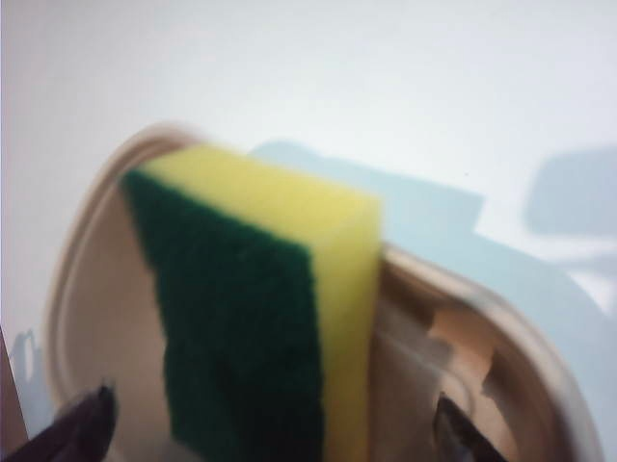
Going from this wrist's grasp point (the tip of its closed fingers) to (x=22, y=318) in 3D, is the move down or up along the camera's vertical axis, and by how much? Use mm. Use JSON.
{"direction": "down", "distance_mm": 35}

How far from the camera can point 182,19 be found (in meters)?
0.286

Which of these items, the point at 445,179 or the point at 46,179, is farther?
the point at 46,179

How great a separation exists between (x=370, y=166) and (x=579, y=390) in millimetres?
101

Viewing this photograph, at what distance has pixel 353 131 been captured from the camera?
0.183 metres

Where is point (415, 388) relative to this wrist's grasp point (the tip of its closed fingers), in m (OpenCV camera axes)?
(0.043, 0.016, 0.052)

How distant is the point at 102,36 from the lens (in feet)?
1.187

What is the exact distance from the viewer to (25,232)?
38.8 centimetres

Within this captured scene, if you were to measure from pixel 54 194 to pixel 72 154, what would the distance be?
0.126 ft

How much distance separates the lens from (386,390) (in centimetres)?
15.3

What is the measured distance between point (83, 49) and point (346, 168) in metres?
0.321

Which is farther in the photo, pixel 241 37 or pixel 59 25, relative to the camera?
pixel 59 25

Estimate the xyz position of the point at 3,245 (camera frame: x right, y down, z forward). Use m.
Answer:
(-0.294, 0.015, 0.416)

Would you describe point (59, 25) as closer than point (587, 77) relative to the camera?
No

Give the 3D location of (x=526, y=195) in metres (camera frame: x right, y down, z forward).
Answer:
(0.066, -0.010, 0.136)

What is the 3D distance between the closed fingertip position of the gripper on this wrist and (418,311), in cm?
7.1

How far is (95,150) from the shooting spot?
331mm

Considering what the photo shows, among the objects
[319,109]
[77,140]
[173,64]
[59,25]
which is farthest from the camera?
[59,25]

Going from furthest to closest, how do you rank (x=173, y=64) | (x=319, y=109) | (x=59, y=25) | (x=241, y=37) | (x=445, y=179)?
(x=59, y=25) → (x=173, y=64) → (x=241, y=37) → (x=319, y=109) → (x=445, y=179)

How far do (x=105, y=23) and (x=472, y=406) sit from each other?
1.273ft

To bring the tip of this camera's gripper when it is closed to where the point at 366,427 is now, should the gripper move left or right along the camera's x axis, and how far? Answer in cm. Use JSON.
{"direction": "right", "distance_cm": 2.7}

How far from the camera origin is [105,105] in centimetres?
33.4

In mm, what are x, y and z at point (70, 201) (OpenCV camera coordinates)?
(-188, -22, 341)

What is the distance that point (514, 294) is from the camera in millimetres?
133

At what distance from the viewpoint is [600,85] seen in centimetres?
12.9

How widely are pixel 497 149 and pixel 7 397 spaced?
1.242 ft

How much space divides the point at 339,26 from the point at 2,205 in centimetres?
40.8
